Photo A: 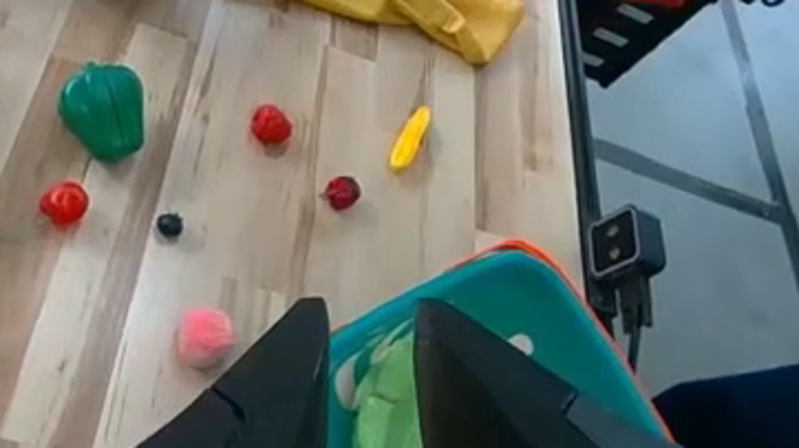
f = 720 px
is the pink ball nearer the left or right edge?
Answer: Left
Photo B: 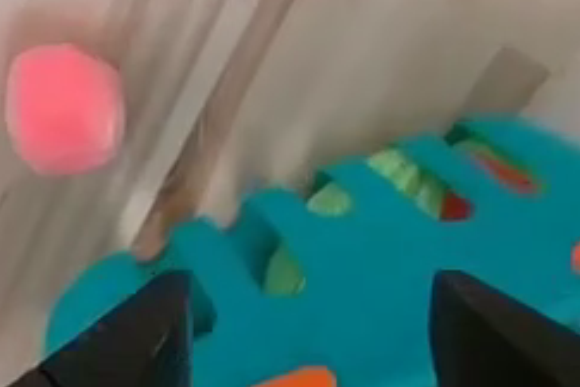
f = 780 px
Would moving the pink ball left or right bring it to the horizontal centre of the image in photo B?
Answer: Right
